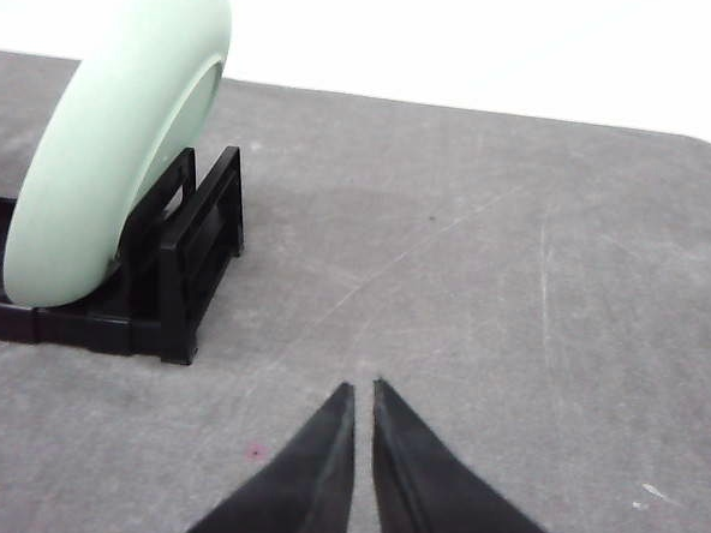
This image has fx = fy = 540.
Between the spot at pixel (105, 402) and the spot at pixel (426, 18), the greater distance from the camera belongs to the spot at pixel (426, 18).
The spot at pixel (97, 184) has a depth from the camera of 214 mm.
Along the camera's viewing axis, the spot at pixel (163, 227) is 290 mm out.
From the lens, the spot at pixel (17, 443) is about 249 mm away.
Looking at the spot at pixel (172, 481) and the spot at pixel (485, 169), the one further back is the spot at pixel (485, 169).
The real-world distance between the spot at pixel (17, 443) and the spot at pixel (485, 169) is approximately 452 mm.
The distance separating the spot at pixel (97, 184) and the spot at pixel (172, 481) is roughly 132 mm.
